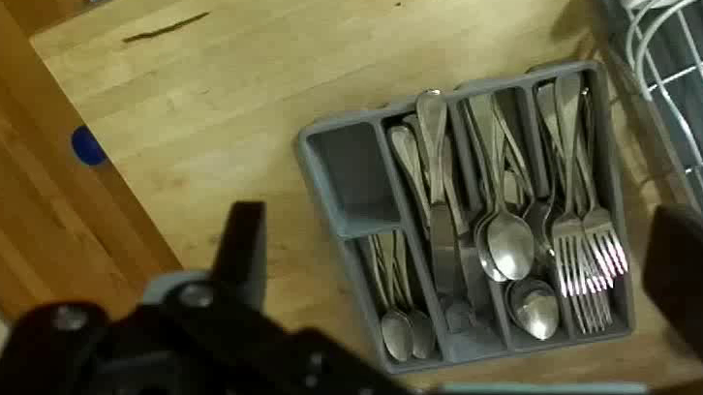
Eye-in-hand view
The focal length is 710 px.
Of the two, the tray at pixel x=357, y=173 and pixel x=436, y=94, which one is farther back? -> I'd go with the tray at pixel x=357, y=173.
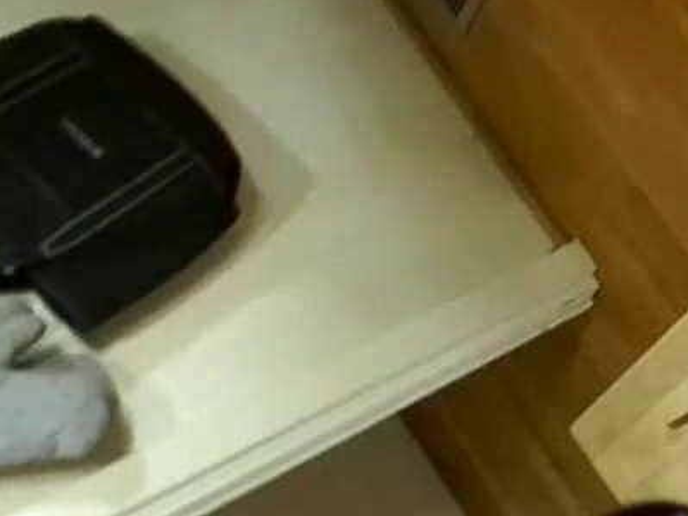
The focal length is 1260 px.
Of the two, pixel x=531, y=128 and pixel x=131, y=442, which one is farther back? -> I'd go with pixel x=531, y=128.
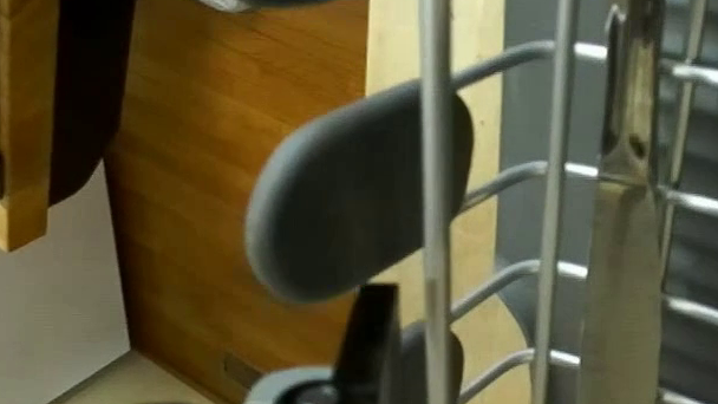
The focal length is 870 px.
Of the two, pixel x=142, y=233 and the metal knife at pixel x=630, y=183, which one is farther back? -> I'd go with pixel x=142, y=233.
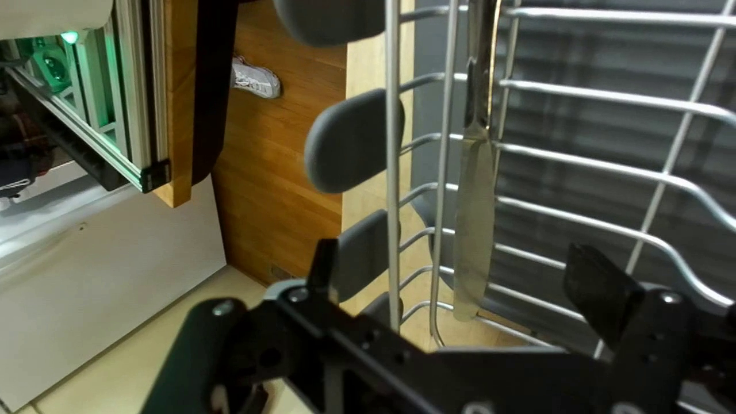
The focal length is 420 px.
Of the two, pixel x=468, y=240 and the outer rail at pixel x=394, y=173, which one is farther back? -> I'd go with pixel x=468, y=240.
